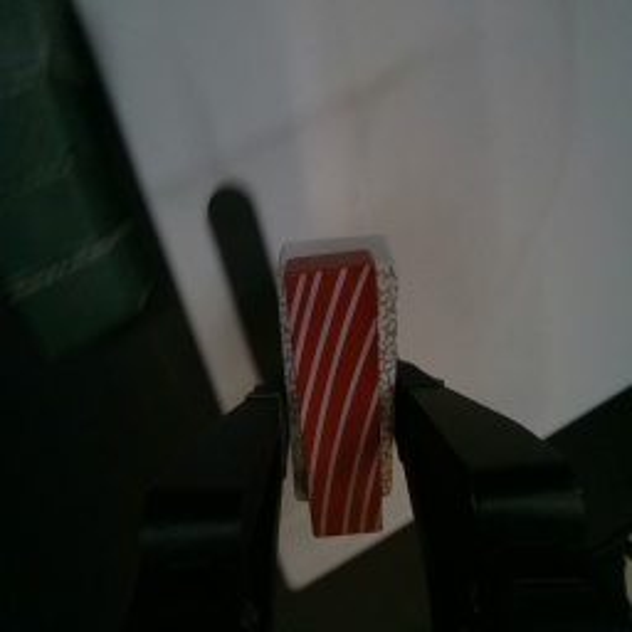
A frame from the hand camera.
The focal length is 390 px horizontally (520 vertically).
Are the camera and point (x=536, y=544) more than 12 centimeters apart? Nope.
